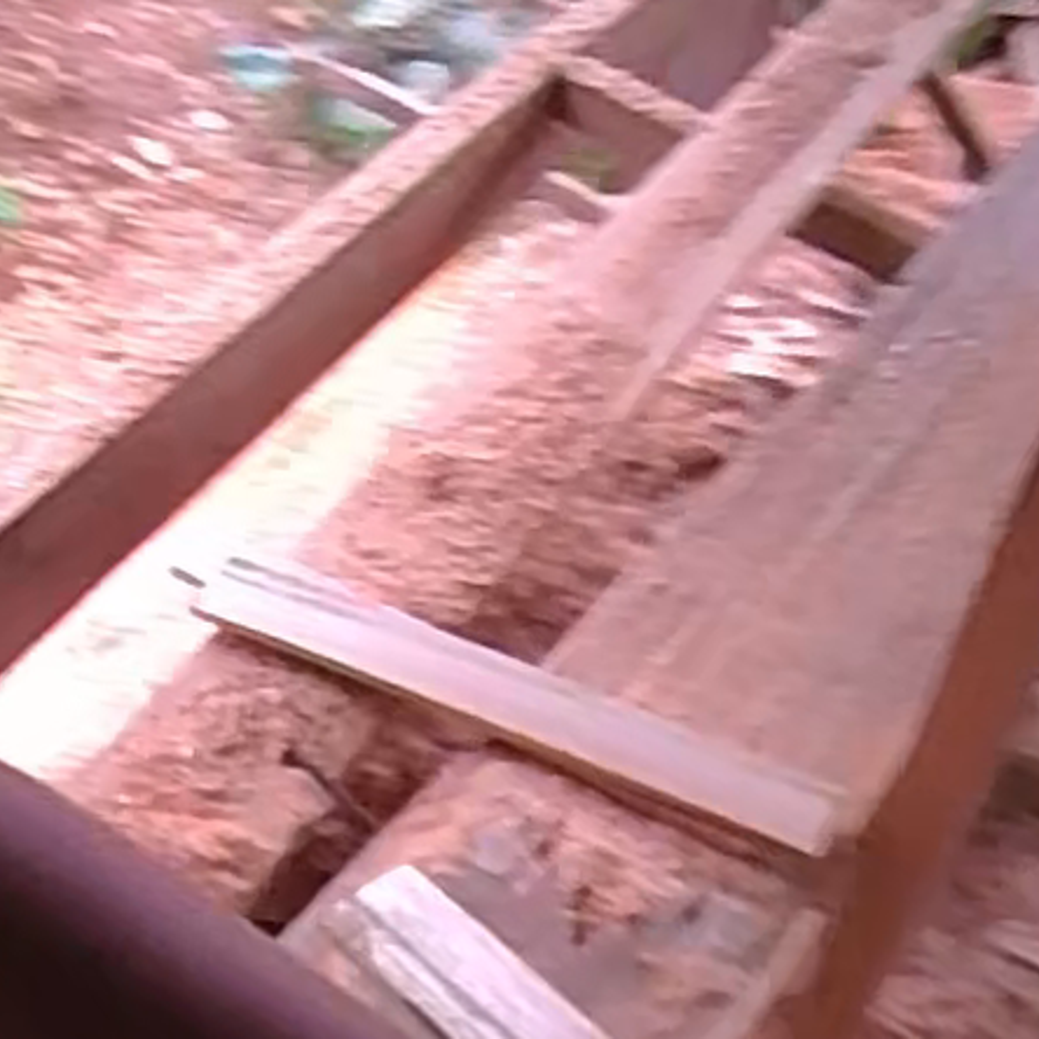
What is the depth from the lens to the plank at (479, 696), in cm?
72.6
